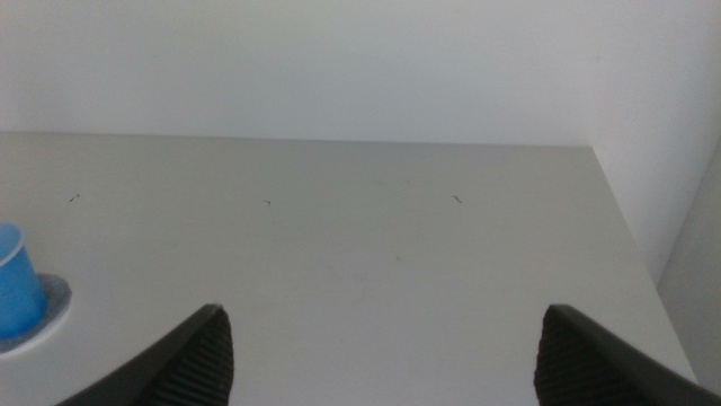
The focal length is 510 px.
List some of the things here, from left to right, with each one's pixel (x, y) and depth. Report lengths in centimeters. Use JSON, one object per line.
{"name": "blue plastic cup", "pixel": [23, 299], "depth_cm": 41.2}
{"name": "round gray plate", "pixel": [58, 293], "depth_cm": 46.2}

